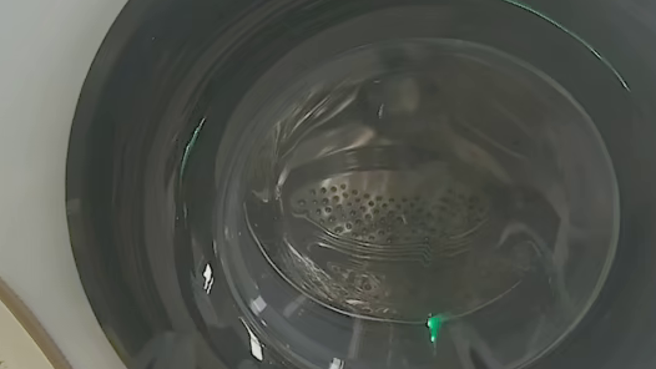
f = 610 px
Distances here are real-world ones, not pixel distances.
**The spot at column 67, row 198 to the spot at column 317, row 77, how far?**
Around 184 mm.

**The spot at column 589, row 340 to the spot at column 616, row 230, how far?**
Around 89 mm.

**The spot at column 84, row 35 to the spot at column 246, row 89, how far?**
Around 106 mm.

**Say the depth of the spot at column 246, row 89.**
It's roughly 396 mm from the lens.

